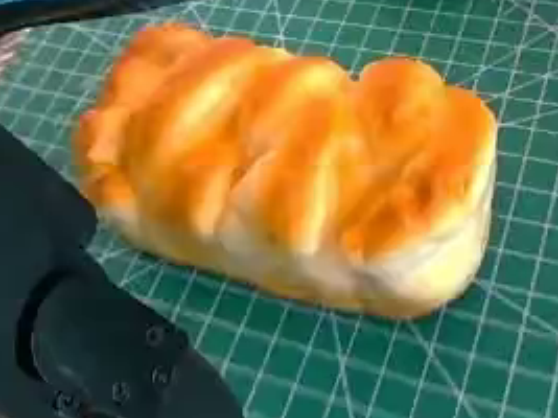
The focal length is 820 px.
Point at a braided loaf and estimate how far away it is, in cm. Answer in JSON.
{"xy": [287, 187], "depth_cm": 18.8}
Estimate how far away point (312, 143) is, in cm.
19.1
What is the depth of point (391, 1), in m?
0.271
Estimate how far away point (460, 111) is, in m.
0.190
